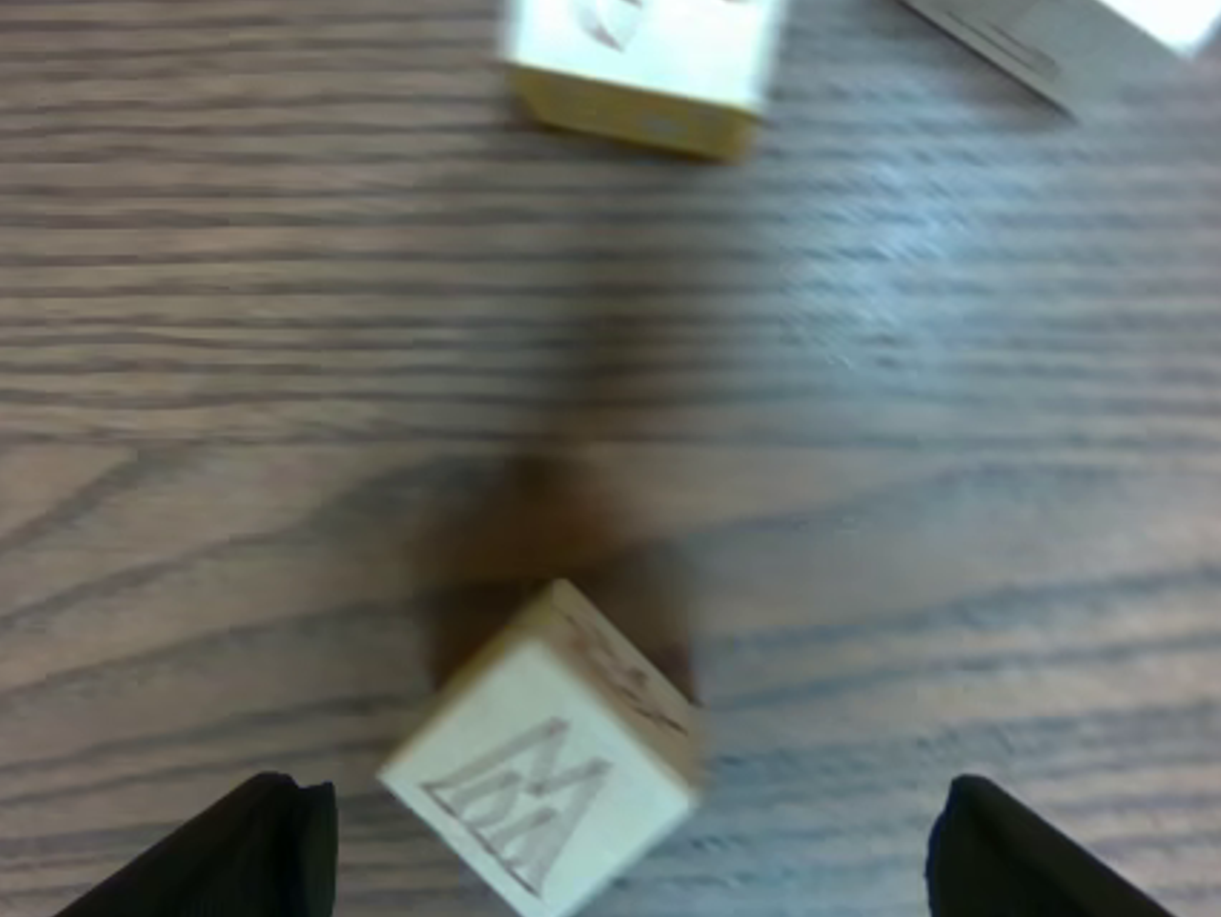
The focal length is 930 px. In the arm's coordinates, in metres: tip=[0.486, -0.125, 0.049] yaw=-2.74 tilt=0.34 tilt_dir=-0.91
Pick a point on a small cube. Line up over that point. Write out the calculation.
Small cube: pixel (1084, 38)
Going straight down, the gripper lands at: (607, 749)
Error right in the image ≈ 0.054 m
Error up in the image ≈ 0.087 m
Image right, in the arm's axes = (cos(yaw), sin(yaw)) = (cos(-2.74), sin(-2.74)) = (-0.920, -0.391)
Image up, in the arm's axes = (-sin(yaw), cos(yaw)) = (0.391, -0.920)
Move = error right · image right + error up · image up = 0.054 · (-0.920, -0.391) + 0.087 · (0.391, -0.920) = (-0.016, -0.101) m
New position = tip + move = (0.486, -0.125) + (-0.016, -0.101) = (0.470, -0.226) m
Distance to move = √((-0.016)² + (-0.101)²) = 0.102 m
Already lined up (within 0.02 m)? 0.102 ≥ 0.02, so no
